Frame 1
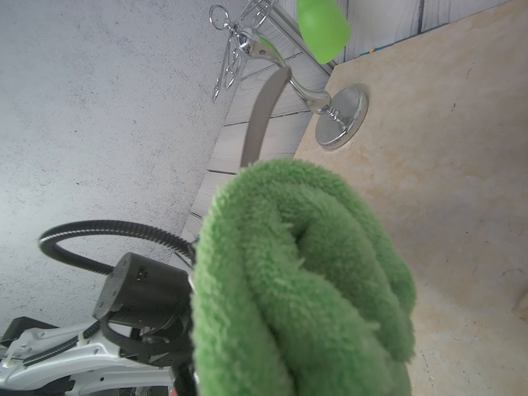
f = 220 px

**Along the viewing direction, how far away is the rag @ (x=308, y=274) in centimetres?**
5.5 cm

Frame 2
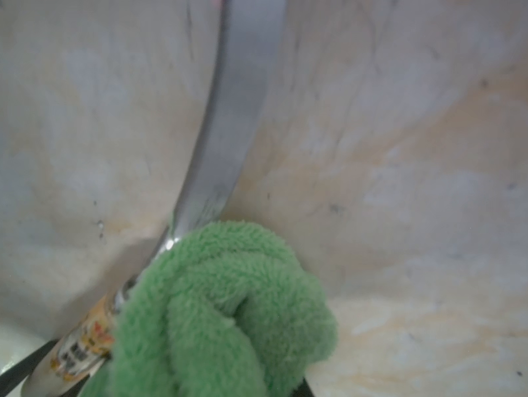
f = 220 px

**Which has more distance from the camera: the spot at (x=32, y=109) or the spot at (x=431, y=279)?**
The spot at (x=431, y=279)

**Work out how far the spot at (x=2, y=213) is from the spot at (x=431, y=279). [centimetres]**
18.6 cm

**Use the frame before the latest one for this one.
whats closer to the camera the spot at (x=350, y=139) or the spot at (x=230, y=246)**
The spot at (x=230, y=246)

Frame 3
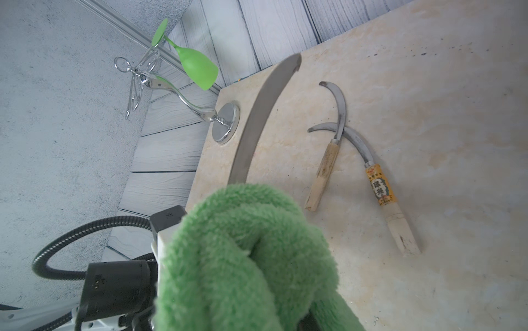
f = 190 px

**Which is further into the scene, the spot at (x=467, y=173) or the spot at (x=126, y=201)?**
The spot at (x=126, y=201)

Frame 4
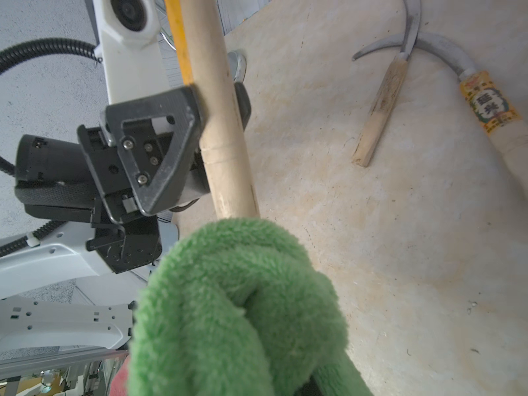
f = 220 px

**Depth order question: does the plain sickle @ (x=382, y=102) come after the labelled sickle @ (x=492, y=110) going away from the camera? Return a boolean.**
True

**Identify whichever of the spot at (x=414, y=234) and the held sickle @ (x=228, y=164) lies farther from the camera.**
The spot at (x=414, y=234)

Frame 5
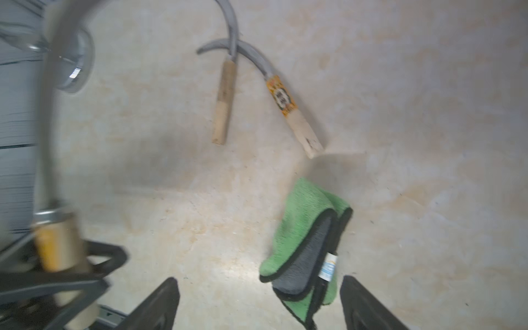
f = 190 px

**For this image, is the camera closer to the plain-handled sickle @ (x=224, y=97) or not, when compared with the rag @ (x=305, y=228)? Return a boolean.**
False

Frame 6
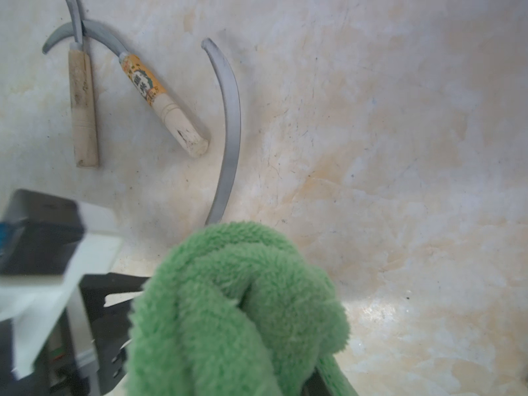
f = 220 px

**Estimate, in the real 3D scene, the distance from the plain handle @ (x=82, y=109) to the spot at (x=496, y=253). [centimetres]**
42.4 cm

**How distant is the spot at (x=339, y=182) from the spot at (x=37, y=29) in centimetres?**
43.4 cm

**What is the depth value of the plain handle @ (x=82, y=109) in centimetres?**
26.3 cm

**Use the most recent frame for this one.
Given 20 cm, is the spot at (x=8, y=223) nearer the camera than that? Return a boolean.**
True

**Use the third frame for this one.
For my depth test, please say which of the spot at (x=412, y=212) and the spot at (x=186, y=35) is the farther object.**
The spot at (x=186, y=35)

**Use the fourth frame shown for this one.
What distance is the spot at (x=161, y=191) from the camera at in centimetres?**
12.4 cm

